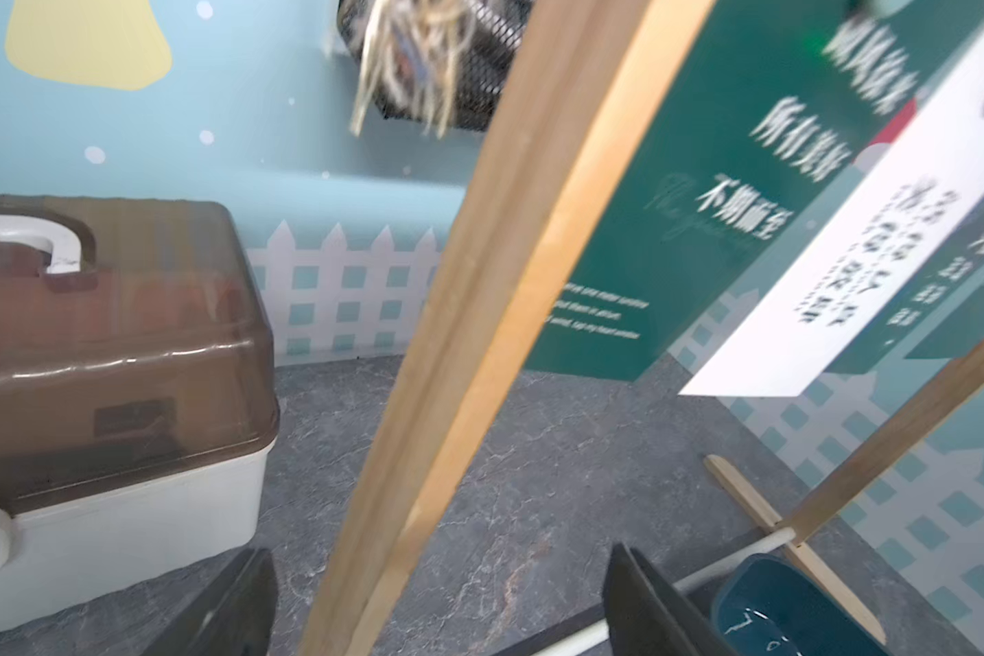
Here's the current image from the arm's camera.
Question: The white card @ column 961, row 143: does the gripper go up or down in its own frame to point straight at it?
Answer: To aim directly at the white card @ column 961, row 143, the end effector must shift, in its own frame, up.

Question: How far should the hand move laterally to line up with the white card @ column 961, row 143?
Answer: Roughly 0.179 meters to the right for the white card @ column 961, row 143.

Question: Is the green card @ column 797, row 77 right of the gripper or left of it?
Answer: Pretty sure it's right.

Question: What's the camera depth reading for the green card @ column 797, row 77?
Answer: The camera is 0.112 meters from the green card @ column 797, row 77.

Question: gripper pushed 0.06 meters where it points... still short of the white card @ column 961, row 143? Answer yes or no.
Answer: yes

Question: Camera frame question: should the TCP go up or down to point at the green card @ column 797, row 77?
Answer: Move the hand up.

